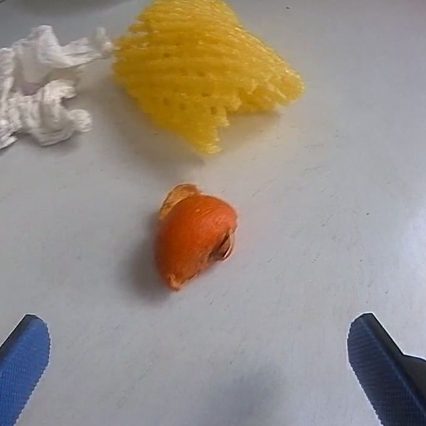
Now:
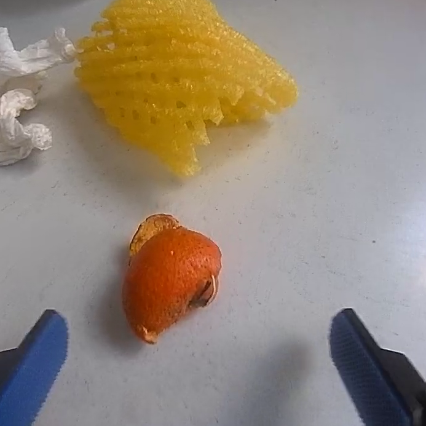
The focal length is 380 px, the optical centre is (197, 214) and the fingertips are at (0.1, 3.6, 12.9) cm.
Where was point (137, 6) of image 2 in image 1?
[168, 11]
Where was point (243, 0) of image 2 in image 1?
[259, 6]
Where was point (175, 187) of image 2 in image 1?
[198, 164]
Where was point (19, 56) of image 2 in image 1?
[62, 51]
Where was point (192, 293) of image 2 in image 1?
[213, 245]
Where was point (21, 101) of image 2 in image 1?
[63, 90]
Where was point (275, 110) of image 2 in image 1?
[284, 103]
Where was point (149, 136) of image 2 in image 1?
[177, 121]
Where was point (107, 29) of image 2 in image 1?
[142, 30]
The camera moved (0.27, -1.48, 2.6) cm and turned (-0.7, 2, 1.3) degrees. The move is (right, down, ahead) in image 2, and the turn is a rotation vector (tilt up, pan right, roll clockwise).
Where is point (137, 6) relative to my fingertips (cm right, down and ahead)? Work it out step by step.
In image 1: (168, 11)
Lens distortion: too large to triangulate
Estimated depth ≈ 14.5 cm
Right of the camera ≈ -2.6 cm
Down from the camera ≈ -9.0 cm
From the fingertips = (right, down, depth) − fingertips = (-2.6, -9.0, 14.5) − (0.1, 3.6, 12.9) = (-2.7, -12.6, 1.6) cm
Is that point where the fingertips would close? no
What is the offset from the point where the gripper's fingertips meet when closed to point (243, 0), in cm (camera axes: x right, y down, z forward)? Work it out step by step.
In image 1: (259, 6)
Lens distortion: too large to triangulate
Estimated depth ≈ 21.3 cm
Right of the camera ≈ 2.9 cm
Down from the camera ≈ -13.6 cm
From the fingertips = (right, down, depth) − fingertips = (2.9, -13.6, 21.3) − (0.1, 3.6, 12.9) = (2.8, -17.2, 8.4) cm
Is that point where the fingertips would close? no
